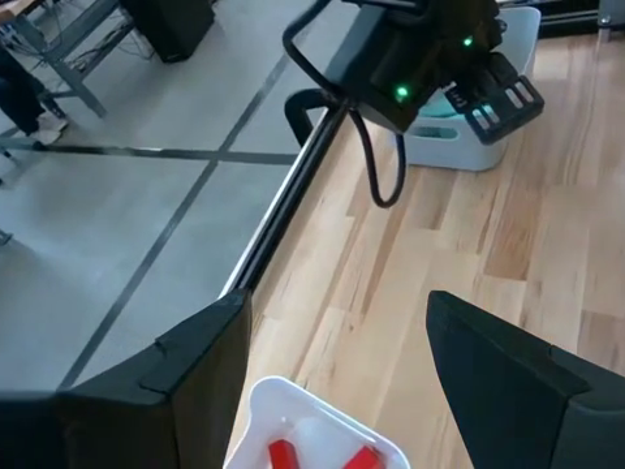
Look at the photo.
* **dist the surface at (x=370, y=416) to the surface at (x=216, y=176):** 198.9 centimetres
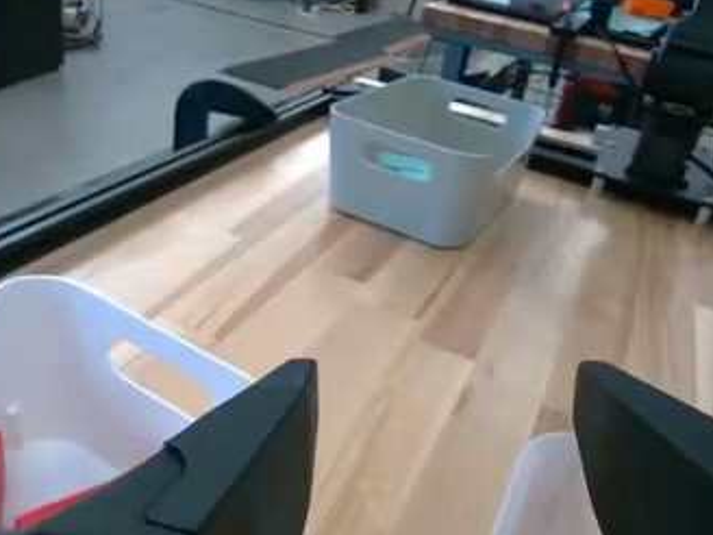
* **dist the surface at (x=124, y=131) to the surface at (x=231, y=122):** 258.3 centimetres
